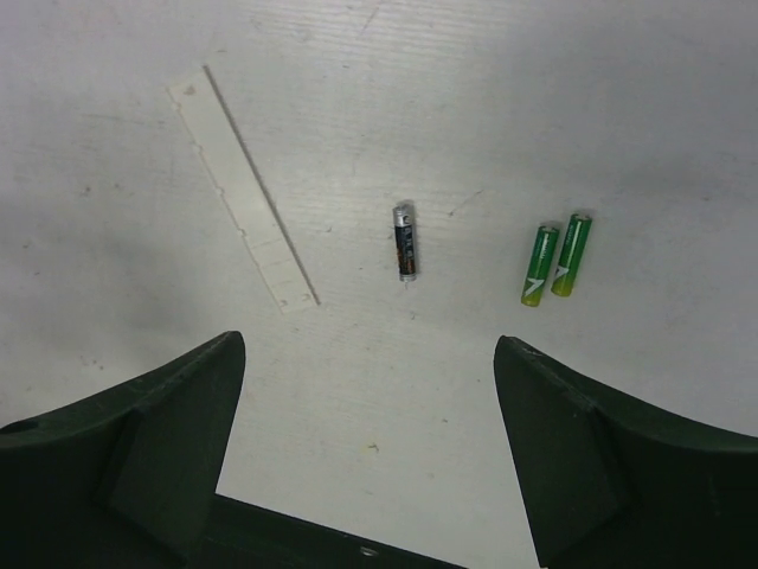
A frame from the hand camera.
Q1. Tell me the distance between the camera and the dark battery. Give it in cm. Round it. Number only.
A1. 25

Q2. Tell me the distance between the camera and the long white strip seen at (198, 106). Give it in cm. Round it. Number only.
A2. 26

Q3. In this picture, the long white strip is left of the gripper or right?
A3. left

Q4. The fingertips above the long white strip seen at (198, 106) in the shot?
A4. no

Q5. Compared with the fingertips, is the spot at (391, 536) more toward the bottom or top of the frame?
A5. bottom

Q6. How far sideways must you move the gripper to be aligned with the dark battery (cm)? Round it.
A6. right: 2

